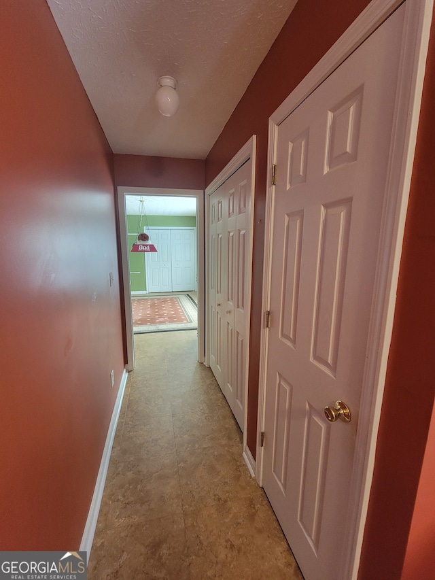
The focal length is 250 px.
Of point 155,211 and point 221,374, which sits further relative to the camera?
point 155,211

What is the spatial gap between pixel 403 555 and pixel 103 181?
2.62 metres

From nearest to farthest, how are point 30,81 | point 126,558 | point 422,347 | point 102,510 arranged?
point 422,347
point 30,81
point 126,558
point 102,510

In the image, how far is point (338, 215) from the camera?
826mm

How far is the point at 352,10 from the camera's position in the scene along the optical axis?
737 mm

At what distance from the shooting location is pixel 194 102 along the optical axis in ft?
5.52

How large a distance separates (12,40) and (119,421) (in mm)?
2358

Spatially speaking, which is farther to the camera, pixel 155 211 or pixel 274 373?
pixel 155 211

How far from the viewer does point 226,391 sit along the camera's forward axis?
2.37 meters

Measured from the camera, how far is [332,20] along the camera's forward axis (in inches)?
32.1

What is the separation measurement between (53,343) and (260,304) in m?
1.04

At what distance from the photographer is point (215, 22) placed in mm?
1081

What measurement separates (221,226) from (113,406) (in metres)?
1.85

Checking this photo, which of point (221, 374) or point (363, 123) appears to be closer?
point (363, 123)

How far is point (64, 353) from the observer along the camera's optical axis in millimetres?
1078

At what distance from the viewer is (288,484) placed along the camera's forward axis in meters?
1.21

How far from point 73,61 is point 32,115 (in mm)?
775

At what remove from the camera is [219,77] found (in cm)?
143

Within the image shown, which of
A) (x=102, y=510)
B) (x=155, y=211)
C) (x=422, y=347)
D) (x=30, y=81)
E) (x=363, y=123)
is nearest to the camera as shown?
(x=422, y=347)

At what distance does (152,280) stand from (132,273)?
2.01 ft

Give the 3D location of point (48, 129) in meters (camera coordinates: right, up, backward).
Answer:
(-0.66, 0.63, -0.97)

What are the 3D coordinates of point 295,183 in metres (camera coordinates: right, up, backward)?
(0.34, 0.46, -1.07)

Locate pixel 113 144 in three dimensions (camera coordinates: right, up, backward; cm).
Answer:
(-101, 141, -238)
